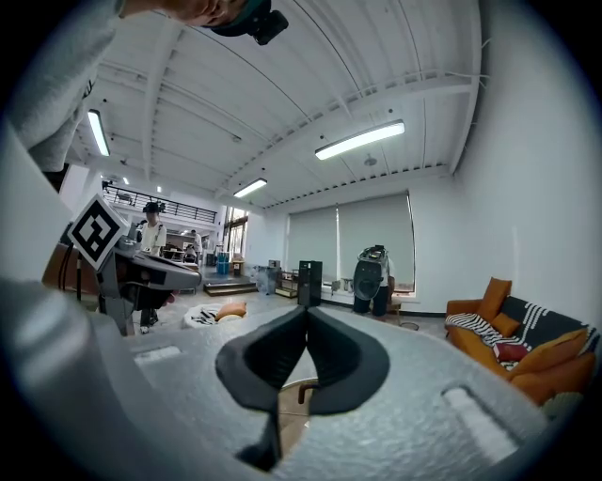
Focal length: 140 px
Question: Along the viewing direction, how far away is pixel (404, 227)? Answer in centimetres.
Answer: It's roughly 269.3 centimetres from the lens.

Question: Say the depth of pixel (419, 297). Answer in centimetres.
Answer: 219.1 centimetres.

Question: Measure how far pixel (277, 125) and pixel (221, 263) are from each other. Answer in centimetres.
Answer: About 540.3 centimetres apart.

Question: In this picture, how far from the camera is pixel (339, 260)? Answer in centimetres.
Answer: Around 353.7 centimetres.

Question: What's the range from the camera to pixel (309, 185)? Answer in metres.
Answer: Depth: 3.518 metres.

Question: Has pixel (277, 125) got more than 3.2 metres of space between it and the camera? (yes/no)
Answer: No

